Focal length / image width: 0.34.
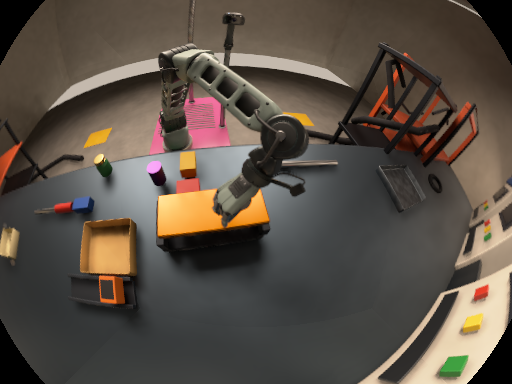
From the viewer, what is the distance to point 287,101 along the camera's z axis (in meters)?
2.78

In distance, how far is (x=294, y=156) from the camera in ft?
0.88

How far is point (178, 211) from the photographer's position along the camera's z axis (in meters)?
0.42

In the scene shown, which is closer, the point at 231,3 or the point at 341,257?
the point at 341,257

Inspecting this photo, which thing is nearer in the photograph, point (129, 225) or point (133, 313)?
point (133, 313)

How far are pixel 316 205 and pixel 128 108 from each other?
3.13 meters

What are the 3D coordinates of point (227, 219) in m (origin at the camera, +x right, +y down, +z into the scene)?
(-0.059, 0.057, 0.351)

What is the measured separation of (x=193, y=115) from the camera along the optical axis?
3.755 ft

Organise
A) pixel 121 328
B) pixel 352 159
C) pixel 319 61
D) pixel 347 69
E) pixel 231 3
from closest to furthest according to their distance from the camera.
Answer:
pixel 121 328
pixel 352 159
pixel 231 3
pixel 347 69
pixel 319 61

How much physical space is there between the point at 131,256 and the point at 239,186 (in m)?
0.40

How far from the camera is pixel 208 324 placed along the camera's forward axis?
0.37 metres

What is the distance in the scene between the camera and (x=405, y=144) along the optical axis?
192.7cm

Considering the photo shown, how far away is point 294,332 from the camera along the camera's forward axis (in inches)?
15.25

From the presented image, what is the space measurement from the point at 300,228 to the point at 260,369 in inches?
19.53

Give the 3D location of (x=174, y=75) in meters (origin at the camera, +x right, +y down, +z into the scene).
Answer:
(-0.224, -0.321, 0.360)

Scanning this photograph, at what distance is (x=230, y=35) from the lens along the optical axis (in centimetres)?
58.8

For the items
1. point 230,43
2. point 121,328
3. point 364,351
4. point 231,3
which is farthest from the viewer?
point 231,3

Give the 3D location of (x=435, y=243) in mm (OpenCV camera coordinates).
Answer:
(1194, 343, 655)

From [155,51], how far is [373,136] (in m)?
6.36

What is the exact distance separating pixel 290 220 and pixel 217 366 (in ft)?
1.78

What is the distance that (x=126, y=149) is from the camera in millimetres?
1635

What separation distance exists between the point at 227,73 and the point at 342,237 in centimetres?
64.2

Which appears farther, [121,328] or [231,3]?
[231,3]
